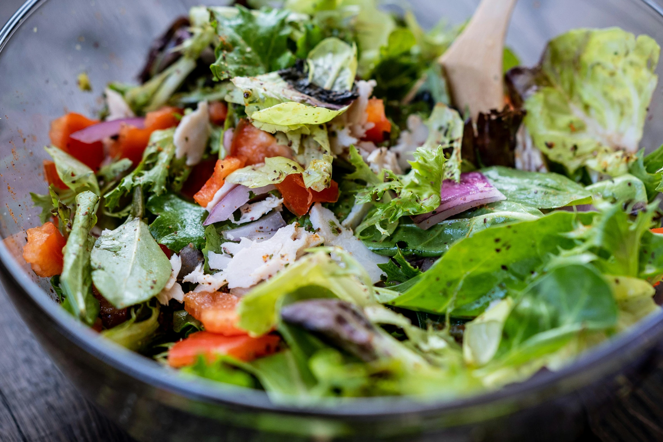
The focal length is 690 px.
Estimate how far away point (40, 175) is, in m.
0.253
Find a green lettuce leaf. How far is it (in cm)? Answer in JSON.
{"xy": [488, 265], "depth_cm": 19.9}
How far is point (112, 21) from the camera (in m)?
0.313
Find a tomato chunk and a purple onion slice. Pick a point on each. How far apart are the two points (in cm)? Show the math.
Tomato chunk: at (221, 348), depth ≈ 18.5 cm
Purple onion slice: at (460, 198), depth ≈ 23.8 cm
Gap in the image plane ≈ 8.5 cm
Depth gap = 23.8 - 18.5 = 5.3 cm
Distance = sqrt(gap in the image plane^2 + depth gap^2) = sqrt(8.5^2 + 5.3^2) = 10.0 cm
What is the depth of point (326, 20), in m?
0.300
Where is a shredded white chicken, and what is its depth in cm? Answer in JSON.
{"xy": [253, 258], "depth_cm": 21.8}
